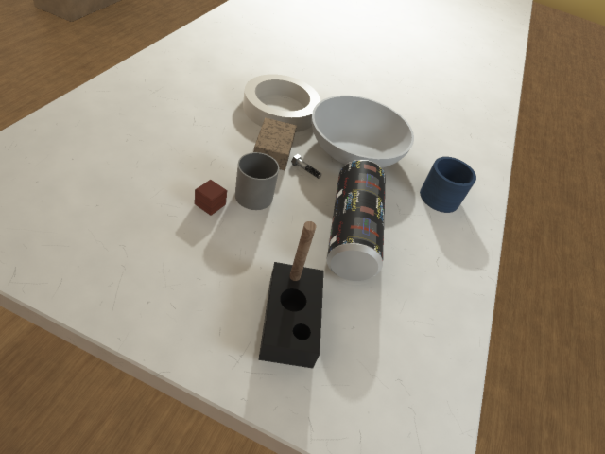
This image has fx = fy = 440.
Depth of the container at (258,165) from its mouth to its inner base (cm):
4.1
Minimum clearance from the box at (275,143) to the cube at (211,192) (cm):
7.4
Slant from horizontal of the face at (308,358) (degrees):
90
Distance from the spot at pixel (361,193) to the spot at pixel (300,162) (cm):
11.3
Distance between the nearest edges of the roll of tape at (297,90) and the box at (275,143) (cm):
1.1
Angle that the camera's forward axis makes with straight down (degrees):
44
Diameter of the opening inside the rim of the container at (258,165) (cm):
4.0
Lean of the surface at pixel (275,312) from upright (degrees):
90
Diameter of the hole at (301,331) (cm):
1.5
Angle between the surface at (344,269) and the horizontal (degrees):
90
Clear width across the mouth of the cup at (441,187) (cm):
4.4
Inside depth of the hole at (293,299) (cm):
1.8
